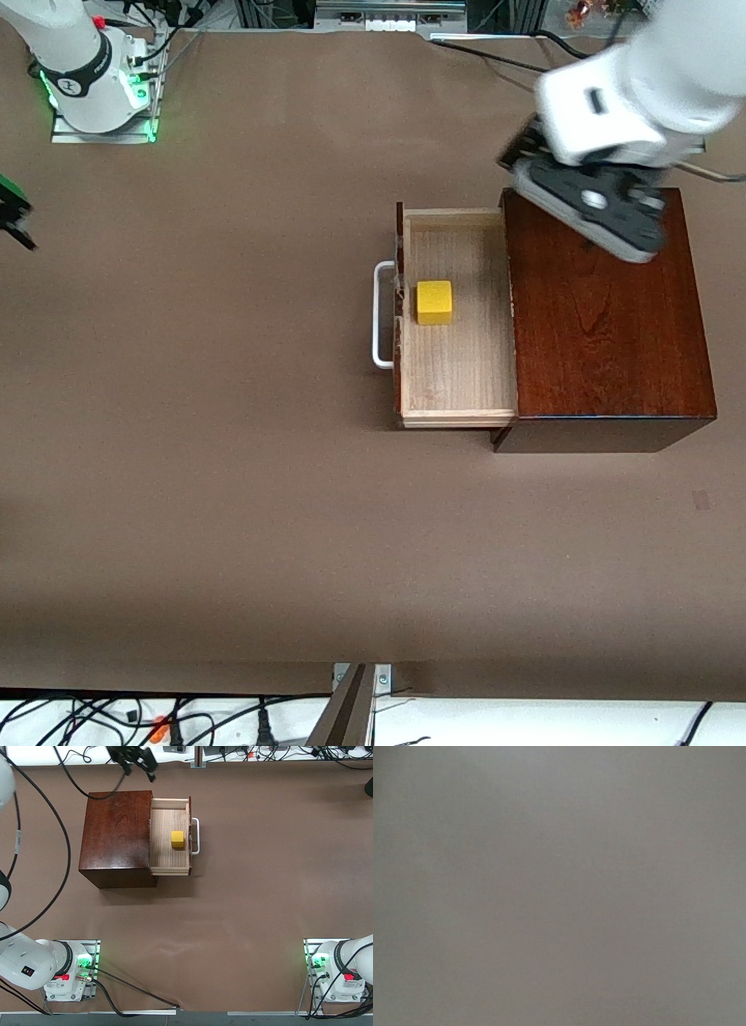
[INFO] sensor-to-point at [616, 768] distance: 59.0cm
[INFO] the point at [669, 997] depth (from camera): 60.4cm
[INFO] depth to the point at [502, 861]: 61.6cm
[INFO] measured depth of the point at [568, 940]: 61.4cm
